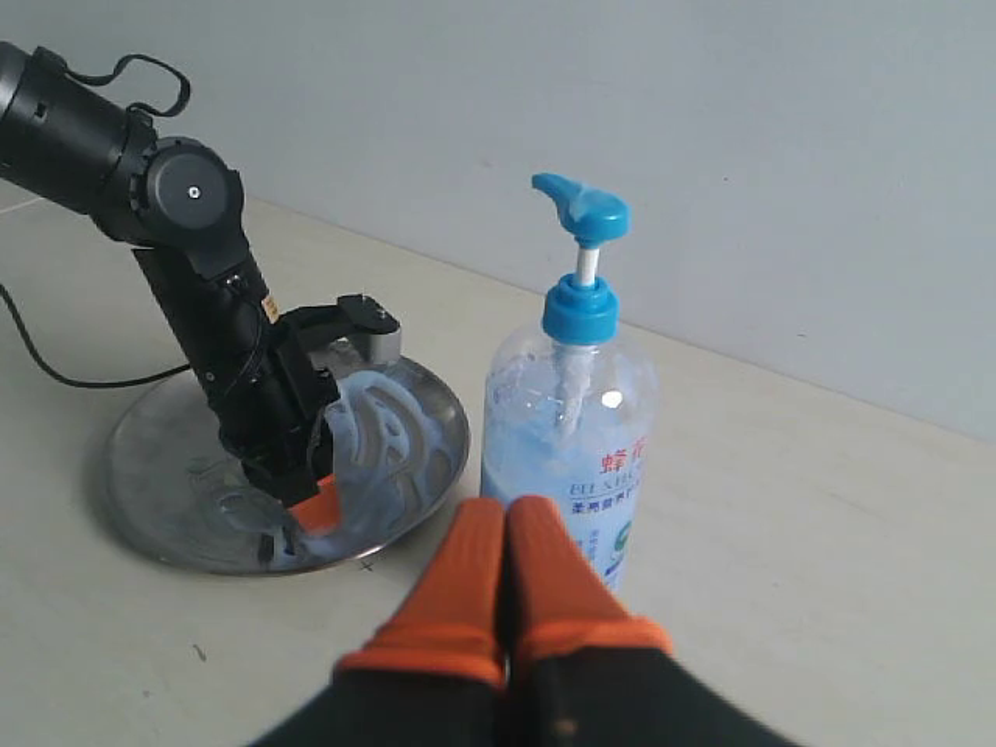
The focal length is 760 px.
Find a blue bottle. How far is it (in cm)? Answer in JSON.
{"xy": [568, 422], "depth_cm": 37.2}
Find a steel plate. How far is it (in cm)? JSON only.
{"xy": [173, 469], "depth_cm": 56.4}
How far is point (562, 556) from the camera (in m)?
0.10
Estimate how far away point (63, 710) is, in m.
0.41
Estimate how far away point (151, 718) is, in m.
0.41
